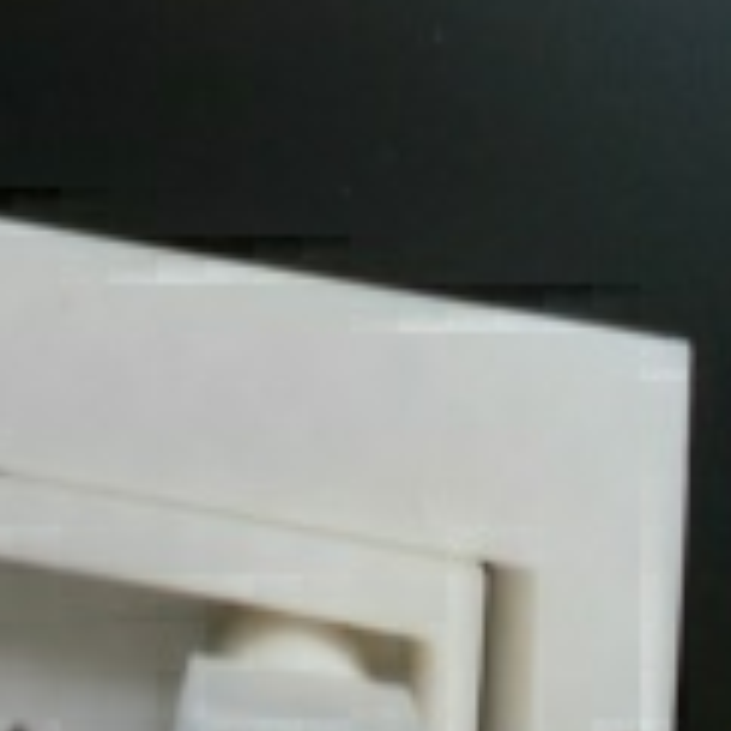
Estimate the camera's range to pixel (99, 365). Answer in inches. 5.2 inches
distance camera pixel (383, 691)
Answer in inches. 5.4 inches
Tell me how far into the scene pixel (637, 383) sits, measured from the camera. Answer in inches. 5.6 inches
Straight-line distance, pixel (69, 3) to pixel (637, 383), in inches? 3.8 inches
